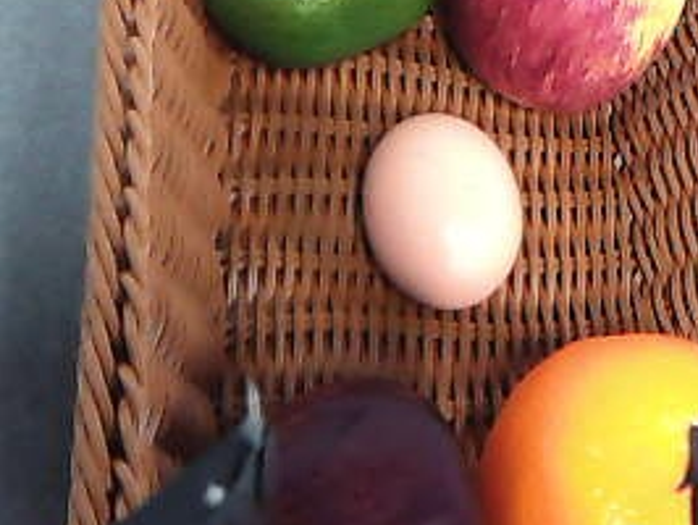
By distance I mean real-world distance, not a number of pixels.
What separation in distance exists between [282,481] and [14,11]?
0.191 meters

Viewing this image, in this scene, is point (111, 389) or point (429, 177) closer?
point (111, 389)

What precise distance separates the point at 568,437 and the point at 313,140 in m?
0.132

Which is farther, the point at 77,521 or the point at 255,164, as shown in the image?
the point at 255,164

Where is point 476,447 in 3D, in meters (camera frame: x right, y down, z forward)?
(0.035, 0.051, 0.333)

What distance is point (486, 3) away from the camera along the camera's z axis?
1.137 feet

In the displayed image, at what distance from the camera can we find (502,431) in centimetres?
29.4

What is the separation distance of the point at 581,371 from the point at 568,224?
0.090 m

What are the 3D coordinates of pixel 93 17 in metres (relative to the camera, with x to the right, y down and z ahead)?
(-0.079, -0.077, 0.379)

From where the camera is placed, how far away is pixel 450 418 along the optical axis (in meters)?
0.334

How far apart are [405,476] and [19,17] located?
0.201 meters

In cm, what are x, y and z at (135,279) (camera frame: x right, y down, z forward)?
(-4.7, 0.3, 27.3)

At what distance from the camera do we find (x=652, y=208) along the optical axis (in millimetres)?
368

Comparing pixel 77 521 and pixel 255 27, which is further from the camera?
pixel 255 27

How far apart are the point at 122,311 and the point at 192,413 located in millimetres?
41

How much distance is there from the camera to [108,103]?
293 mm

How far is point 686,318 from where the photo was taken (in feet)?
1.143

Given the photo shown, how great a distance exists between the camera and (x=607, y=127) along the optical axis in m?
0.389

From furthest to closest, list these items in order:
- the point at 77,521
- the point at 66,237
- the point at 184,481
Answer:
the point at 66,237 → the point at 77,521 → the point at 184,481

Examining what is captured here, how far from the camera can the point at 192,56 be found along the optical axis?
0.339m

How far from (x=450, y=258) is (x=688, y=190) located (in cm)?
9.0

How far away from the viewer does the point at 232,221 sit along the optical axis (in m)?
0.345

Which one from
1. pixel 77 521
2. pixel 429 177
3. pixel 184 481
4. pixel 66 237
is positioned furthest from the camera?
pixel 66 237
